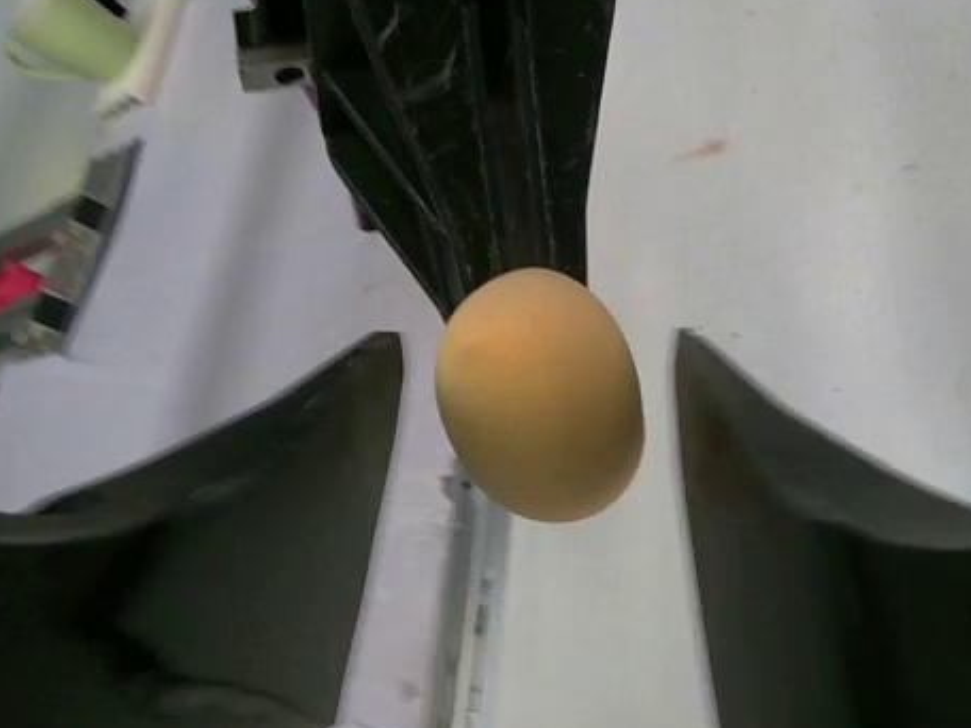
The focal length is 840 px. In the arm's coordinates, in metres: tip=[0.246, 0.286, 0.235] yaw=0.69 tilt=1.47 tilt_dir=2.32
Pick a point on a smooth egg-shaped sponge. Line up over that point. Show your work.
Smooth egg-shaped sponge: at (537, 384)
Where the gripper would land: (538, 352)
Gap right in the image ≈ 0.014 m
Gap up in the image ≈ -0.018 m
Image right, in the arm's axes = (cos(yaw), sin(yaw)) = (cos(0.69), sin(0.69)) = (0.771, 0.637)
Image up, in the arm's axes = (-sin(yaw), cos(yaw)) = (-0.637, 0.771)
Move = gap right × image right + gap up × image up = 0.014 × (0.771, 0.637) + (-0.018) × (-0.637, 0.771) = (0.022, -0.005) m
Target = tip + move = (0.246, 0.286) + (0.022, -0.005) = (0.268, 0.281) m
Distance to move = √(0.022² + (-0.005)²) = 0.023 m
Lined up to begin with (within 0.02 m)? 0.023 ≥ 0.02, so no
